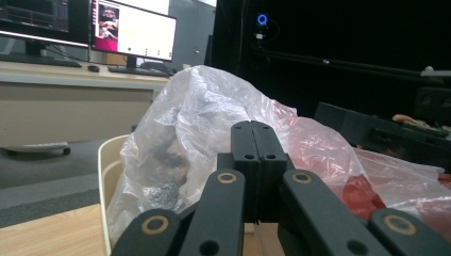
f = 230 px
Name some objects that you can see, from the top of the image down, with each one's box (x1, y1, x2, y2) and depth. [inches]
computer monitor: [90, 0, 177, 68]; 66.6 in
computer monitor: [0, 0, 89, 62]; 54.6 in
black keyboard: [0, 53, 82, 67]; 51.2 in
black computer mouse: [87, 65, 100, 73]; 57.1 in
black keyboard: [107, 66, 170, 77]; 64.1 in

